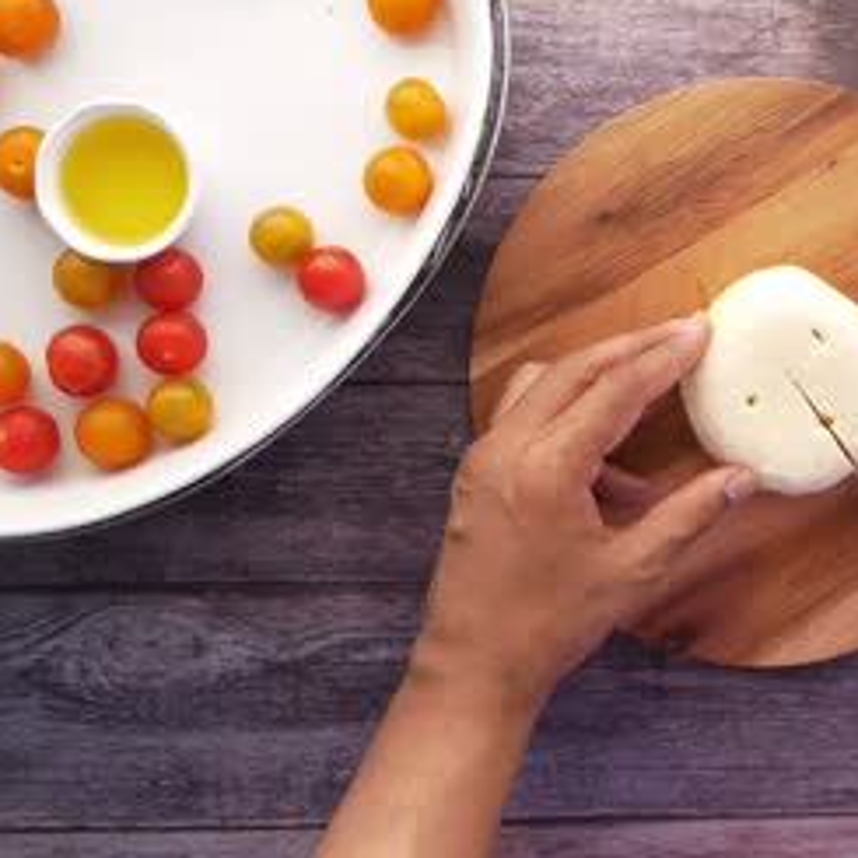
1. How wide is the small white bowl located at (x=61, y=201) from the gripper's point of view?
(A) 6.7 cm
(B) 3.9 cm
A
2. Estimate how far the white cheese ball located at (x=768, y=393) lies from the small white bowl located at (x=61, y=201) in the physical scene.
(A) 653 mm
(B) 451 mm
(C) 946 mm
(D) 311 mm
D
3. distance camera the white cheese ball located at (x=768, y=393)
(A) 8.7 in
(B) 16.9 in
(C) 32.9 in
C
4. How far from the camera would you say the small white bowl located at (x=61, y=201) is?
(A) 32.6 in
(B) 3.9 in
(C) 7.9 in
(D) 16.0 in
A
